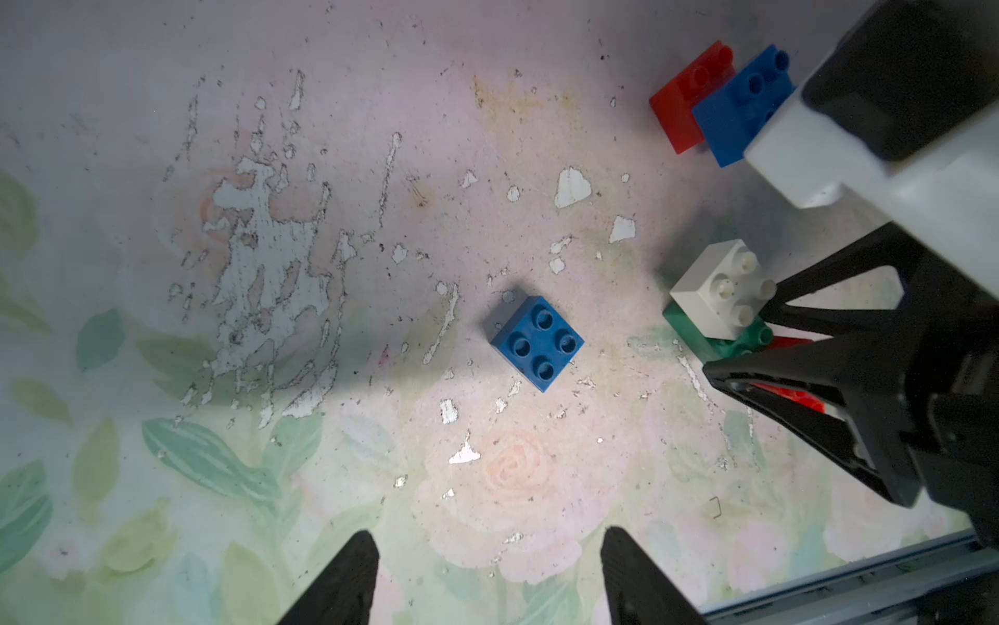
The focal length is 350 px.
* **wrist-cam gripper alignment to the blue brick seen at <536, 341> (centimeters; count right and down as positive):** 2.2, -1.0
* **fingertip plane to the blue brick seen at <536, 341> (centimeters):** 8.4
